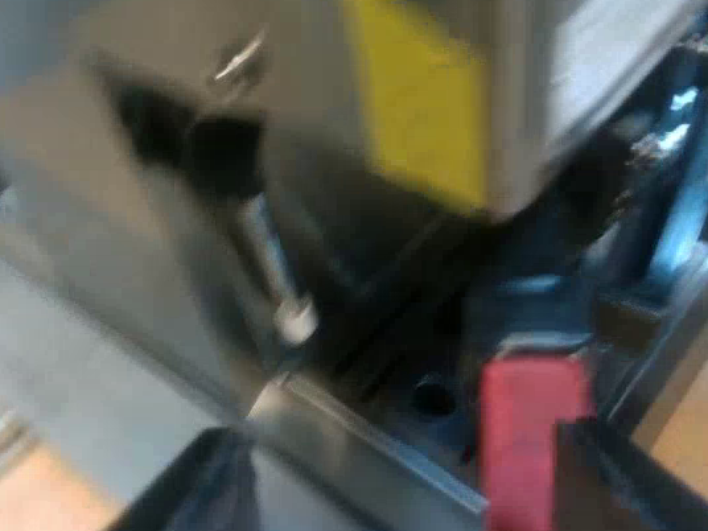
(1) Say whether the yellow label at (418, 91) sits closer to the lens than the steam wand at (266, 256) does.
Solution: yep
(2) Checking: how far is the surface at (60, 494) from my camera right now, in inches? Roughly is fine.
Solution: I'd say 14 in.
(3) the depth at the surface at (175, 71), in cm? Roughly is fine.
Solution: 18 cm, roughly.
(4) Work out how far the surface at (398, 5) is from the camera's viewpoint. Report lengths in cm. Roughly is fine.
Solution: Close to 13 cm.
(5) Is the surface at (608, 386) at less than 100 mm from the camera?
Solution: nope
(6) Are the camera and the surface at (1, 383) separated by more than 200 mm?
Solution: yep
